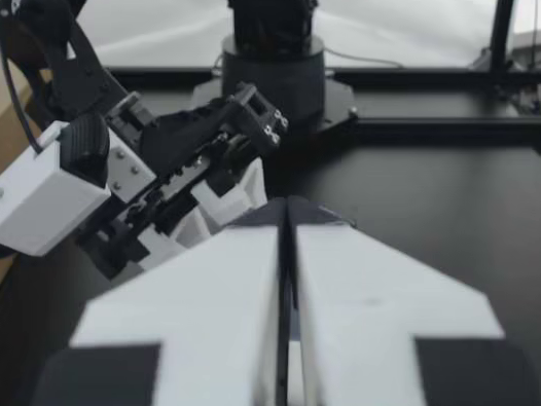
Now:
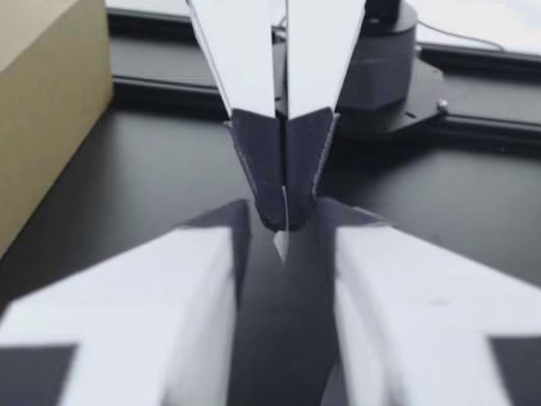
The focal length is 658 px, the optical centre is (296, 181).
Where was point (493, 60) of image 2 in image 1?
[393, 75]
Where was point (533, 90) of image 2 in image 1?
[427, 95]
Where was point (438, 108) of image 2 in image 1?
[350, 114]
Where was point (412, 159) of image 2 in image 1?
[334, 155]
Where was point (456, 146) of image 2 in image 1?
[368, 142]
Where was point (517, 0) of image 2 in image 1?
[409, 26]
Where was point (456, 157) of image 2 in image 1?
[368, 150]
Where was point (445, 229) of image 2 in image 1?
[364, 201]
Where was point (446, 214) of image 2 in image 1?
[364, 190]
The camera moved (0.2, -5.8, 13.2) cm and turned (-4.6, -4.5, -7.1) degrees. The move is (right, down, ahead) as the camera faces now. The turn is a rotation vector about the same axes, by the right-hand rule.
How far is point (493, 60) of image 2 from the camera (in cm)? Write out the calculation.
In image 1: (393, 75)
Lens distortion: small
Without the rotation = (393, 75) rotated by (4.6, 4.5, 7.1) degrees = (465, 35)
Parallax in x = 465 - 493 = -28 px
Pixels from centre = 465 - 296 = 169 px
Depth = (focal length * move right - pixels from centre * move ahead) / parallax = (658 * 0.2 - 169 * 13.2) / (-28) = (131.6 - 2230.8) / (-28) = -2099.2 / (-28) = 75.0 cm
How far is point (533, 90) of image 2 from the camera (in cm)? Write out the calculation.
In image 1: (427, 95)
Lens distortion: small
Without the rotation = (427, 95) rotated by (4.6, 4.5, 7.1) degrees = (497, 59)
Parallax in x = 497 - 533 = -36 px
Pixels from centre = 497 - 296 = 201 px
Depth = (focal length * move right - pixels from centre * move ahead) / parallax = (658 * 0.2 - 201 * 13.2) / (-36) = (131.6 - 2653.2) / (-36) = -2521.6 / (-36) = 70.0 cm
